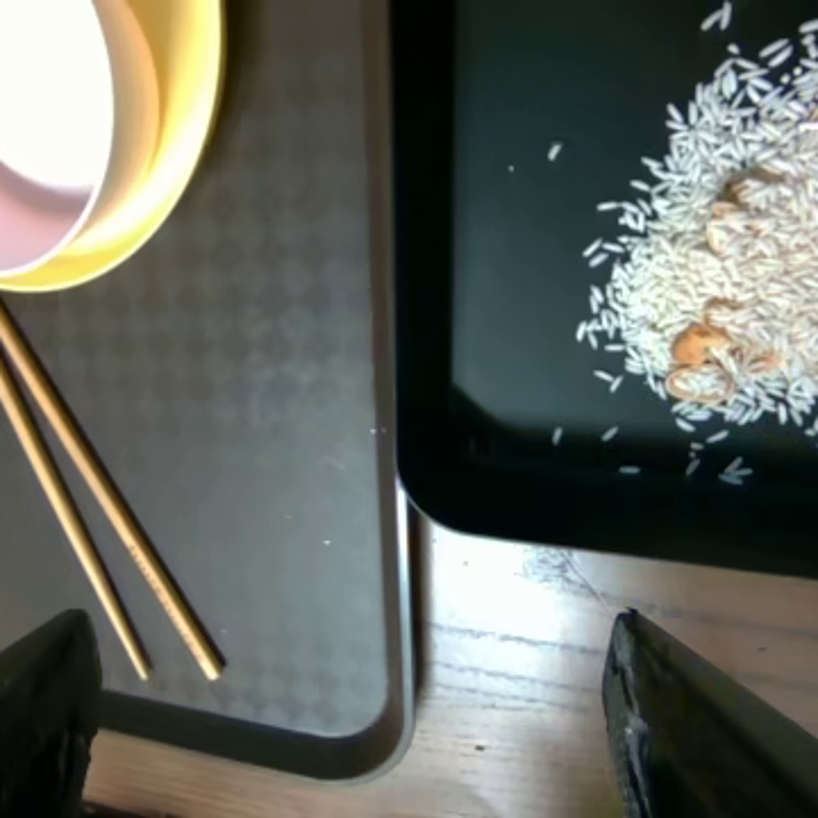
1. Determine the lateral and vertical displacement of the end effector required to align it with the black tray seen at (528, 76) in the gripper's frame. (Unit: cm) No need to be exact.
right by 6 centimeters, up by 7 centimeters
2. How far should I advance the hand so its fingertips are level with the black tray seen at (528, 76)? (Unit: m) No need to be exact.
0.18 meters
